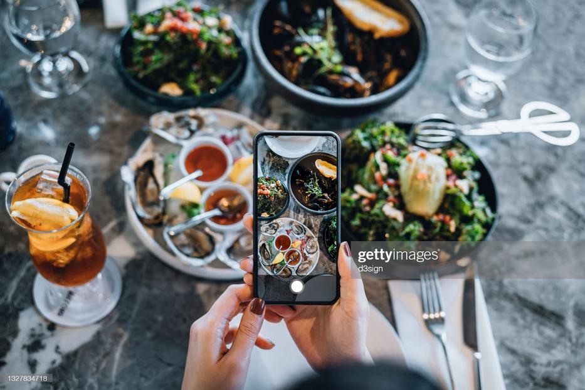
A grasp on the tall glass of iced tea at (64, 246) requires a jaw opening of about 8.5cm.
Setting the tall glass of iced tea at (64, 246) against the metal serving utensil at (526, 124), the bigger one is the metal serving utensil.
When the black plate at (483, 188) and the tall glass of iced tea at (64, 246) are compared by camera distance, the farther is the black plate.
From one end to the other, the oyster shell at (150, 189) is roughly 9.1cm.
